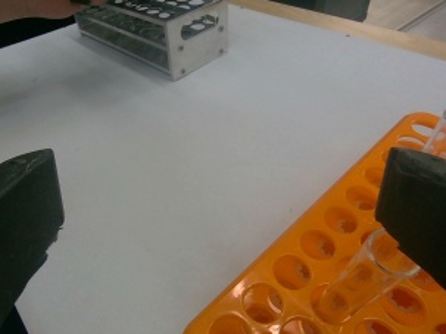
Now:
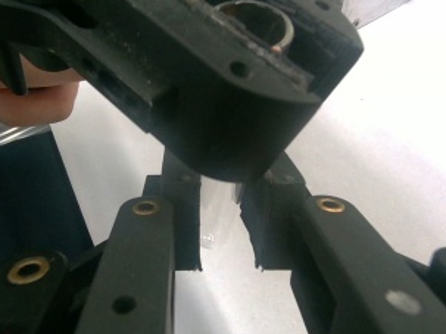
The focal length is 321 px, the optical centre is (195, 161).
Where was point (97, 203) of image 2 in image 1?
out of view
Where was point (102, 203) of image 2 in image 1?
out of view
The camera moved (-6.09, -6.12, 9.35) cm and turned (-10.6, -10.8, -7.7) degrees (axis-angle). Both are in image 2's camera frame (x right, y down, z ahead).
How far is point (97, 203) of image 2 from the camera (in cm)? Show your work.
In image 1: out of view, so can't triangulate
Depth: about 21.2 cm
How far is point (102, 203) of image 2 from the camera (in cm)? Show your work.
In image 1: out of view, so can't triangulate
Depth: about 21.1 cm
